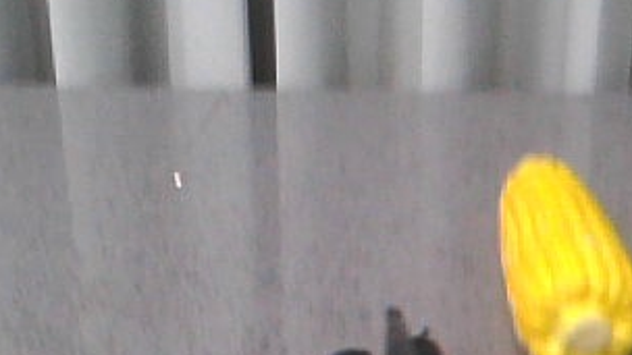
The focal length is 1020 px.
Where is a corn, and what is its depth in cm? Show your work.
Location: (570, 272)
Opposite edges: (505, 281), (626, 251)
Size in the image = √((626 − 505)² + (281 − 251)²) = 125 px
Physical size ≈ 4.9 cm
Depth = focal length × physical size ÷ size in the image = 1020 × 4.9 ÷ 125 = 40.0 cm
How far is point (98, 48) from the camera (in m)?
0.80
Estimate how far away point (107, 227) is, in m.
0.53
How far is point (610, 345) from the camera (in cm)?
37.7
